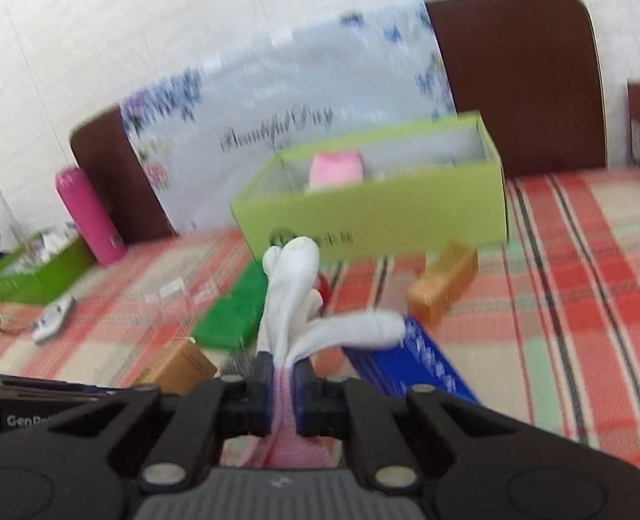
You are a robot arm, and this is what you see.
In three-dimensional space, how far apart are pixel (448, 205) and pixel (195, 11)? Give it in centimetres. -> 43.1
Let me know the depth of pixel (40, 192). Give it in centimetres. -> 71.9
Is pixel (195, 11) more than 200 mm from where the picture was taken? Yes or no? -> yes
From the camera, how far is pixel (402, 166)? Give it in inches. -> 19.5
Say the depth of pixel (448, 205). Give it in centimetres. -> 34.7
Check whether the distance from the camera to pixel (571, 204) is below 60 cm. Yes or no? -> yes
